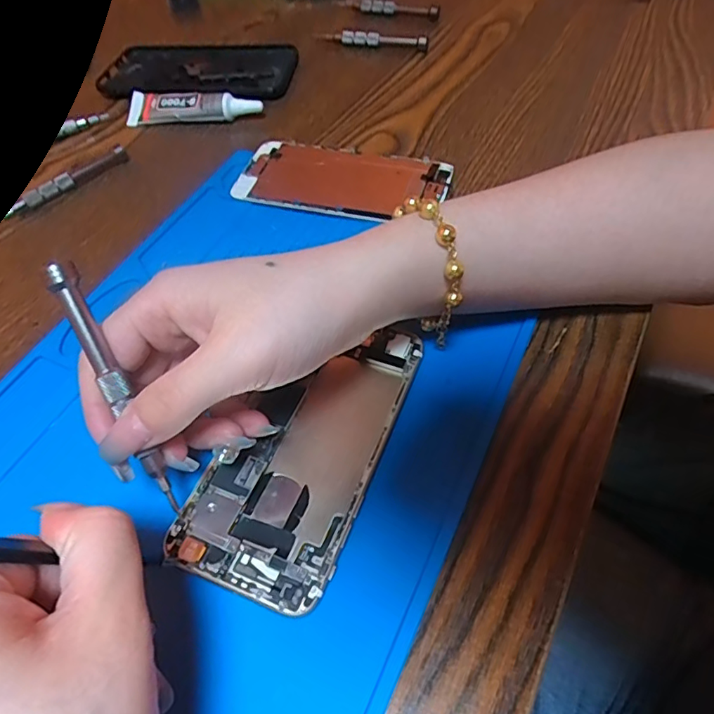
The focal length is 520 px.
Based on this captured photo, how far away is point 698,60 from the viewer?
413 mm

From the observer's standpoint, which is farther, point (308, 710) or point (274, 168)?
point (274, 168)

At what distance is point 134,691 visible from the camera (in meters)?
0.12

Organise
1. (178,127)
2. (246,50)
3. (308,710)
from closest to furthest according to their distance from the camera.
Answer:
(308,710), (178,127), (246,50)

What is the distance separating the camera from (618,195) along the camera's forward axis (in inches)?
8.82

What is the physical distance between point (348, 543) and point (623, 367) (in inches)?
6.08

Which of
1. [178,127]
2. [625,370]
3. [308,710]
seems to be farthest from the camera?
[178,127]

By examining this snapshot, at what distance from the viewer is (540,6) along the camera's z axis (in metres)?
0.49

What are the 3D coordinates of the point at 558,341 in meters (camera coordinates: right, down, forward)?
(0.100, -0.008, 0.261)

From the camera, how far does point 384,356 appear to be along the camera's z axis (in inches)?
9.98

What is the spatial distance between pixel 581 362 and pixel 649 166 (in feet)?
0.30

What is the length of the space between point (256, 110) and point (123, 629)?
1.191ft

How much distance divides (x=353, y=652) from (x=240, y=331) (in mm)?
119

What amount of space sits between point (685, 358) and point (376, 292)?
1.790ft

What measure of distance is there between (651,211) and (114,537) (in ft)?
0.78

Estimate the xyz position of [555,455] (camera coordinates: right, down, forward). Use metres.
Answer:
(0.085, 0.042, 0.224)

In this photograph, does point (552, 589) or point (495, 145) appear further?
point (495, 145)

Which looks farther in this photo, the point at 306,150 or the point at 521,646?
the point at 306,150

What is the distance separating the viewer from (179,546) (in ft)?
0.67

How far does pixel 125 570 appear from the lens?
0.463ft

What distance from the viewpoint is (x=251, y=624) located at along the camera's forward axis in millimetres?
189

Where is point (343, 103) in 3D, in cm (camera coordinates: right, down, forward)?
(-1.1, -19.5, 40.4)

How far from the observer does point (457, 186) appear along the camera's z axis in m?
0.34
